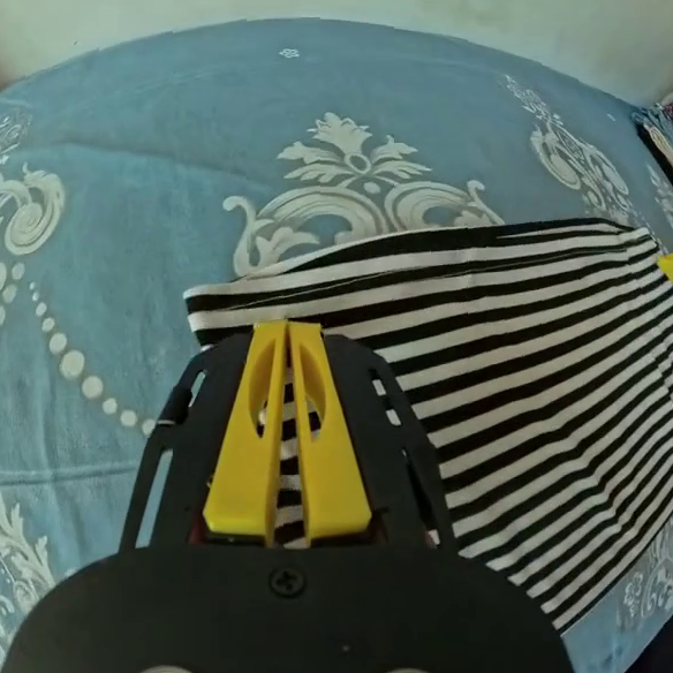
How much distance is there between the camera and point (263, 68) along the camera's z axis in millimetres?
292

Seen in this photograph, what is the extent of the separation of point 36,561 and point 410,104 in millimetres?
550

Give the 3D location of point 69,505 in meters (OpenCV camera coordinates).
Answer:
(-0.168, 0.112, 0.145)

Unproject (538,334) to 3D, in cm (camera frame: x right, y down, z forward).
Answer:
(16.9, -0.2, 24.5)

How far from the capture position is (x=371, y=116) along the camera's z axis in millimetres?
293

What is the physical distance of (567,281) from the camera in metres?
0.269

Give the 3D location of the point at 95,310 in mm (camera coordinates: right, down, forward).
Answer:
(-168, -19, 186)

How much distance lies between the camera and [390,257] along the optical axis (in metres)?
0.228

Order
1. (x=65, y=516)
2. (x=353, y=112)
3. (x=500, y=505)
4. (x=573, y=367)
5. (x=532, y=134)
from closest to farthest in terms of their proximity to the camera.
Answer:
(x=65, y=516), (x=500, y=505), (x=573, y=367), (x=353, y=112), (x=532, y=134)

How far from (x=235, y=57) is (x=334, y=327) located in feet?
1.191

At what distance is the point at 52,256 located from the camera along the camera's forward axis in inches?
7.44

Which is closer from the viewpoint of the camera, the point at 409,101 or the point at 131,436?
the point at 131,436

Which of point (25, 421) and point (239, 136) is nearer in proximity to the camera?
point (25, 421)

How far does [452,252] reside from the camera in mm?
243

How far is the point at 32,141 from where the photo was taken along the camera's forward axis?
0.215 m

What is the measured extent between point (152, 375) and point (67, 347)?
7.2 centimetres

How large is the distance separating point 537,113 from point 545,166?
156mm

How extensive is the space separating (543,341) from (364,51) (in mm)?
418

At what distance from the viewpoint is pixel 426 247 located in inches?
9.35

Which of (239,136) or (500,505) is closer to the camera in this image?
(500,505)

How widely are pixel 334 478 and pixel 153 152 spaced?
0.993ft

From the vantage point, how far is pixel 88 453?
0.520ft

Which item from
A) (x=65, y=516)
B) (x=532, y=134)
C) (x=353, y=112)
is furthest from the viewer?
(x=532, y=134)
